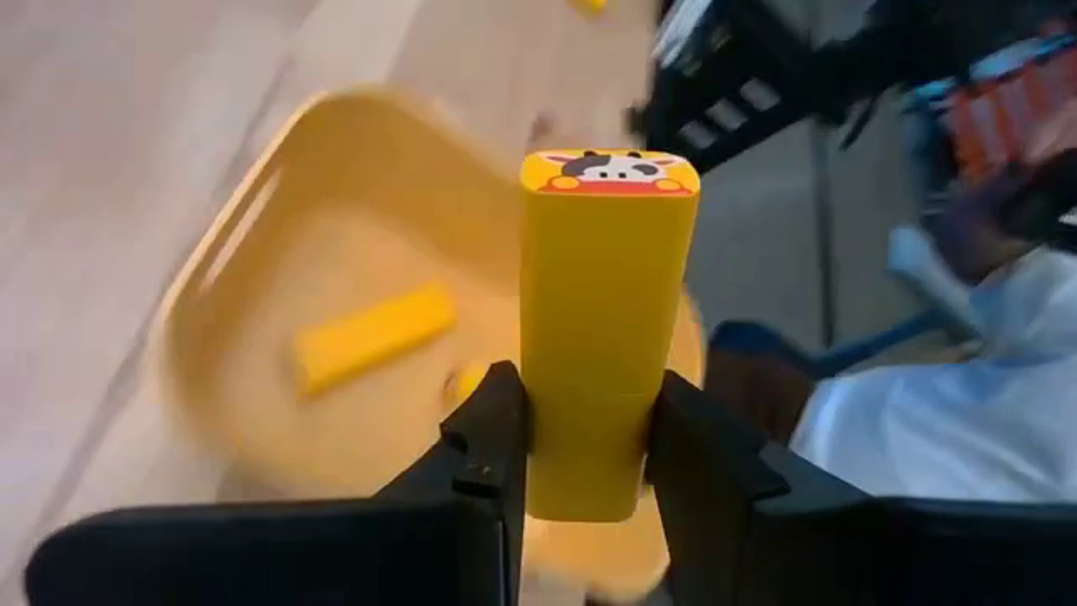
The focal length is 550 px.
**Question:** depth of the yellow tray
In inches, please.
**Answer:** ~10.2 inches

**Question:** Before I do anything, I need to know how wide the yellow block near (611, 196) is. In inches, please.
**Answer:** ~0.9 inches

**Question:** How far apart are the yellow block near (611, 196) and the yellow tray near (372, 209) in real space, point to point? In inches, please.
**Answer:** ~8.2 inches

